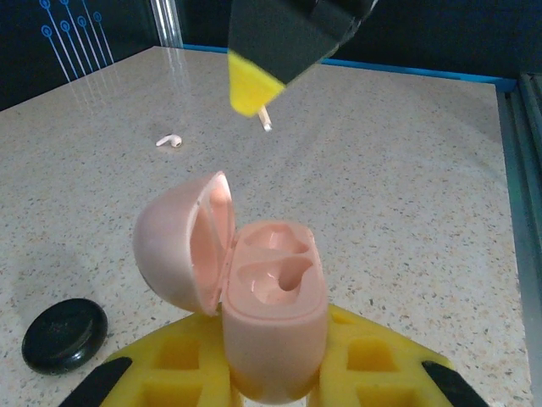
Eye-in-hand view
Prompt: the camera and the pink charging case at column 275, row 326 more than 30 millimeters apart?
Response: yes

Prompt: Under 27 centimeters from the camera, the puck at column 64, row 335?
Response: yes

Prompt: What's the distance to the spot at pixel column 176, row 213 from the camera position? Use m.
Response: About 0.062 meters.

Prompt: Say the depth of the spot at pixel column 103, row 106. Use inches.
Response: 20.4 inches from the camera.

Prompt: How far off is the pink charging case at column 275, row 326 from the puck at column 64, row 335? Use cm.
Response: The distance is about 20.9 centimeters.

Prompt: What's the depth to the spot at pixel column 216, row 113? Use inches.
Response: Looks like 19.0 inches.

